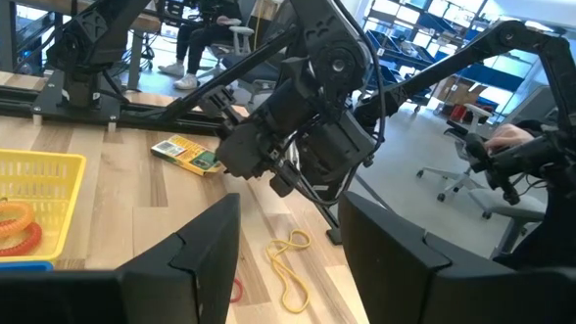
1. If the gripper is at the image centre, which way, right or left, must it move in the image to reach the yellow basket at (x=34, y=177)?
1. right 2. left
2.
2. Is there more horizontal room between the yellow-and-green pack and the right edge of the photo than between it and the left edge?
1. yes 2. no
1.
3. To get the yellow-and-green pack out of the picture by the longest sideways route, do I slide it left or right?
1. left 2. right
2.
